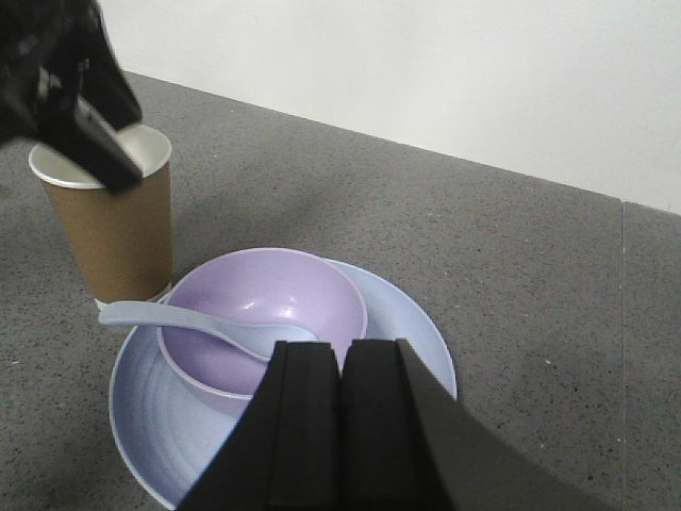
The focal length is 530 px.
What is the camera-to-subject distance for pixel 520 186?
2.078 ft

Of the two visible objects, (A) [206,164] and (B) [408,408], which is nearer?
(B) [408,408]

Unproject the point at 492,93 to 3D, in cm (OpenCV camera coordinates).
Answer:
(17.8, -17.1, 61.9)

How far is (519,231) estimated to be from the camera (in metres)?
0.556

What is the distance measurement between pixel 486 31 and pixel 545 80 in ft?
0.278

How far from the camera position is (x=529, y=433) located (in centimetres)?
36.1

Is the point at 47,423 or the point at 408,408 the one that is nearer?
the point at 408,408

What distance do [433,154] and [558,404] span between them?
1.239 ft

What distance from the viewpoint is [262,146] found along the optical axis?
0.663 m

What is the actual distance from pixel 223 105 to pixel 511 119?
0.390 metres

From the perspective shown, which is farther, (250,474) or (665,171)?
(665,171)

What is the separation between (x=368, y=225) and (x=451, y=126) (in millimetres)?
205

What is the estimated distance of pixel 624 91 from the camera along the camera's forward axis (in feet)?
1.847

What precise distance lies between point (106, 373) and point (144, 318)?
0.266 feet

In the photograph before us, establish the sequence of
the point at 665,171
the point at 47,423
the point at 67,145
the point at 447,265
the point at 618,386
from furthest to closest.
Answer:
the point at 665,171
the point at 447,265
the point at 618,386
the point at 47,423
the point at 67,145

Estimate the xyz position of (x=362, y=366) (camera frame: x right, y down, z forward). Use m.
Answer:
(0.005, 0.026, 0.107)

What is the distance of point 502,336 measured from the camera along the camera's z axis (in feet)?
1.414

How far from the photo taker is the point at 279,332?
0.401 metres

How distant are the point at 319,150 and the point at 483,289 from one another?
29.3cm

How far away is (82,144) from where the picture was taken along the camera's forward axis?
10.23 inches

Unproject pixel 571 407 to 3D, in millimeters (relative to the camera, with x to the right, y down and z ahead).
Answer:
(167, 121, 381)

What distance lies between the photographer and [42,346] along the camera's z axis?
387 mm

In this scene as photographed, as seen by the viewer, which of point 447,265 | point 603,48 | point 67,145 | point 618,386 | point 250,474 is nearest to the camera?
point 250,474
